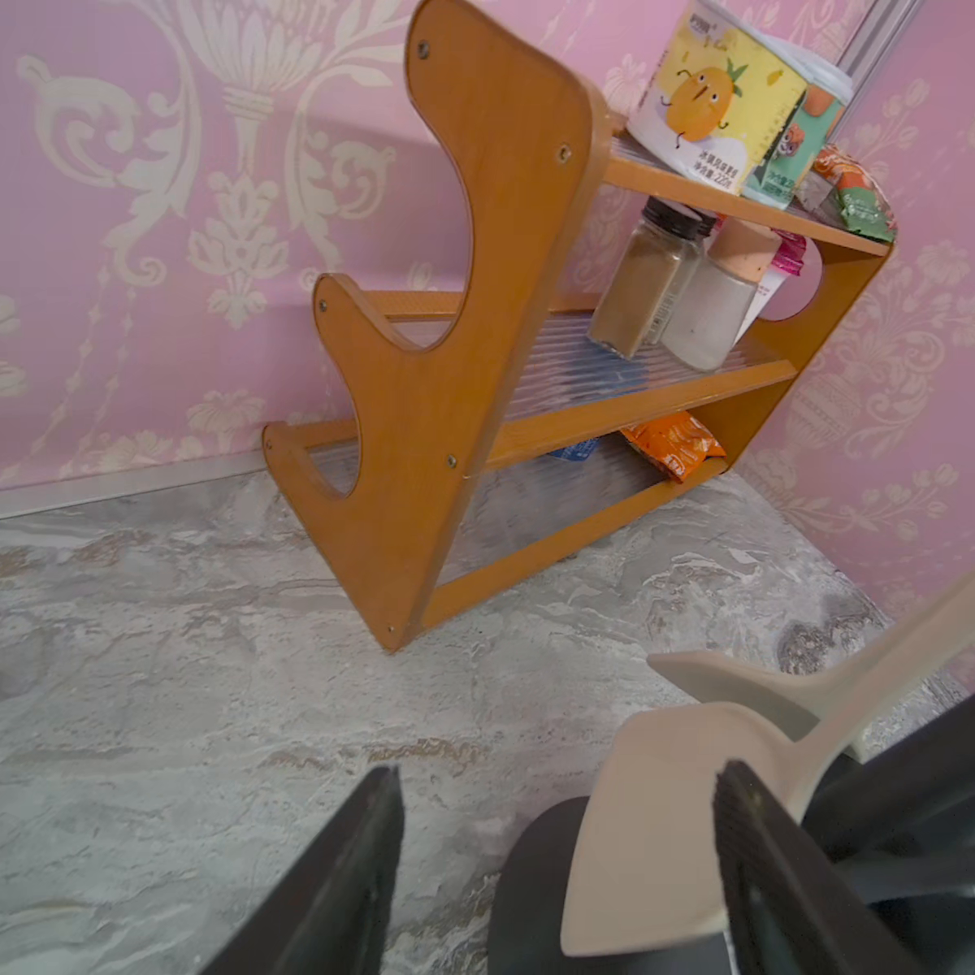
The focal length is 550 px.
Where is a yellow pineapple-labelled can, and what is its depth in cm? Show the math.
Location: (725, 89)
Edges: (659, 64), (777, 137)
Apparent size = √((777 - 659)² + (137 - 64)²) = 139 px
Actual size ≈ 6.9 cm
Depth = focal length × actual size / apparent size = 550 × 6.9 / 139 = 27.3 cm
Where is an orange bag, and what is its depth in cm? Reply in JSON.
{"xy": [672, 438], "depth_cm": 62.5}
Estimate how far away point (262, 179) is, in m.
0.319
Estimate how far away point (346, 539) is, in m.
0.352
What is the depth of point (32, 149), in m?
0.251
